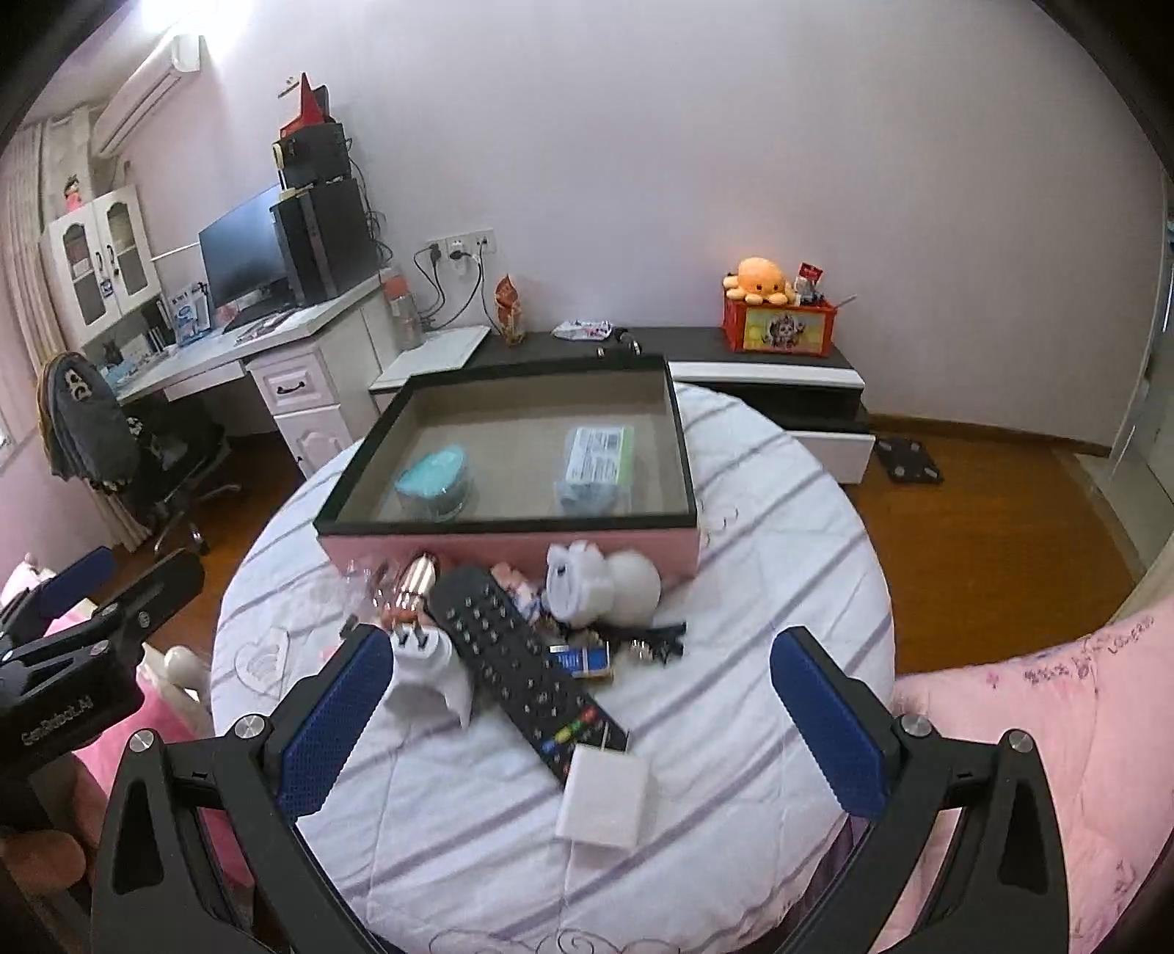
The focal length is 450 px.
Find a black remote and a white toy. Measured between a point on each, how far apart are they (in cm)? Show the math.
Black remote: pixel (548, 704), depth ~ 23.0 cm
White toy: pixel (588, 588), depth ~ 24.7 cm
Gap in the image plane ~ 6.7 cm
Depth gap = 24.7 - 23.0 = 1.7 cm
Distance = sqrt(gap in the image plane**2 + depth gap**2) = sqrt(6.7**2 + 1.7**2) = 6.9 cm
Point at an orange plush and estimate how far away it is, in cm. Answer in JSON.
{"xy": [760, 282], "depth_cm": 109.9}
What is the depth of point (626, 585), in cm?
26.2
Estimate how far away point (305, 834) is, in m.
0.179
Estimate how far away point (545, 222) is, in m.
1.231
